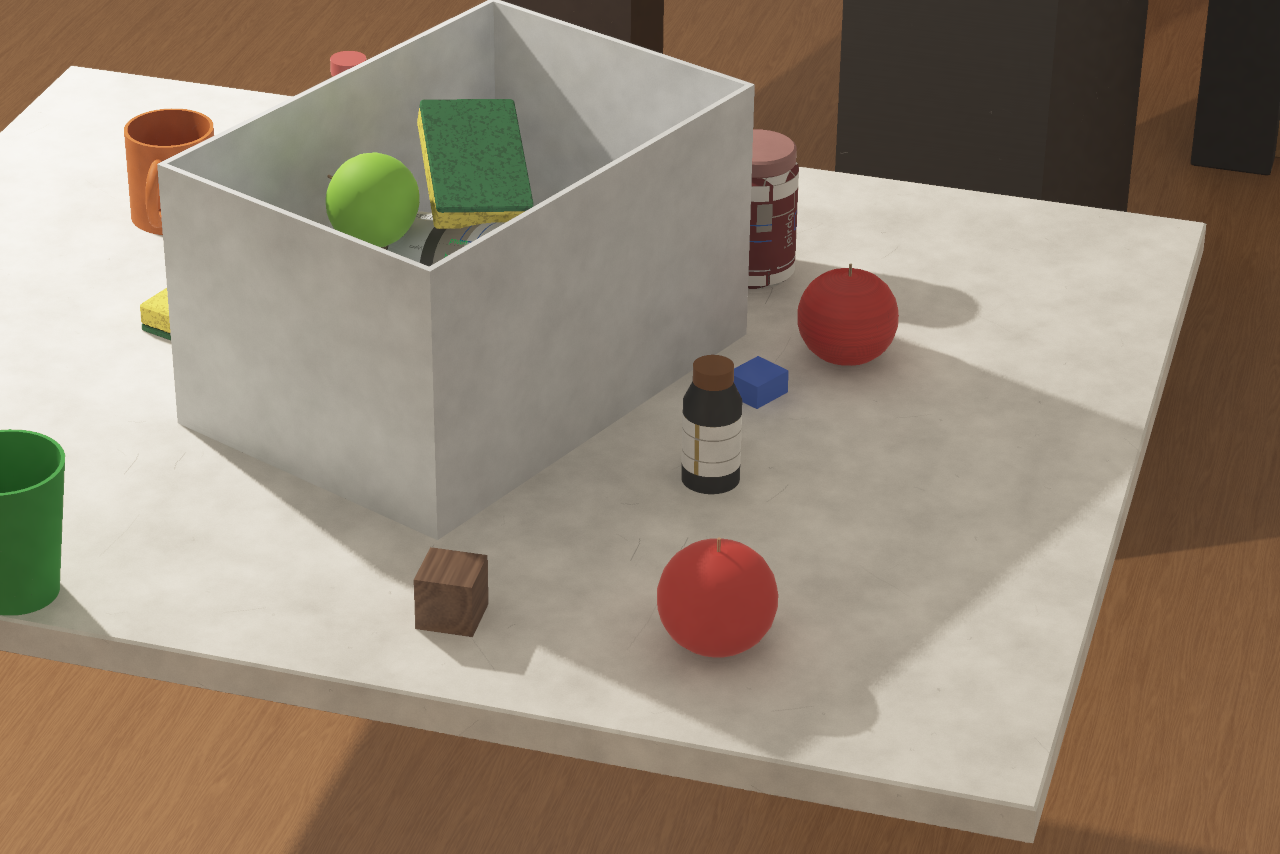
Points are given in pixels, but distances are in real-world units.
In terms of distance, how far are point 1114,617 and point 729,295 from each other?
3.866 ft

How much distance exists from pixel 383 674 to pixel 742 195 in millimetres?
537

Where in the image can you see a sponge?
[473, 161]

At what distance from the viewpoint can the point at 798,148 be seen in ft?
14.734

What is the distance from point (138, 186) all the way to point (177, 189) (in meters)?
0.372

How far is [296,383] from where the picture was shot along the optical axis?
2267 mm

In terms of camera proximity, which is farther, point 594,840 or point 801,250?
point 594,840

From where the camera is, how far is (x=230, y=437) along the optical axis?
7.687ft

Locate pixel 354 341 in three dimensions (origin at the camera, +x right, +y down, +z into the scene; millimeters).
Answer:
(-202, -60, 2207)

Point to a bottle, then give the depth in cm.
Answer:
[711,427], 226.8 cm

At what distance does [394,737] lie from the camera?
129.72 inches

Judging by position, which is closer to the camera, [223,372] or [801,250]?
[223,372]

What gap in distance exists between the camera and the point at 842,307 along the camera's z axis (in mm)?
2414

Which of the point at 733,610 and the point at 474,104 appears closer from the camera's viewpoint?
the point at 733,610

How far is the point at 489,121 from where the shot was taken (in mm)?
2382

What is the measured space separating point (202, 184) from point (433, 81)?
0.305 meters

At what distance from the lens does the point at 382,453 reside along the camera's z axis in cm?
224.0

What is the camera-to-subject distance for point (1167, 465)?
377.1 cm

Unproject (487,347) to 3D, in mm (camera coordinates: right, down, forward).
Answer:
(-108, -56, 2213)
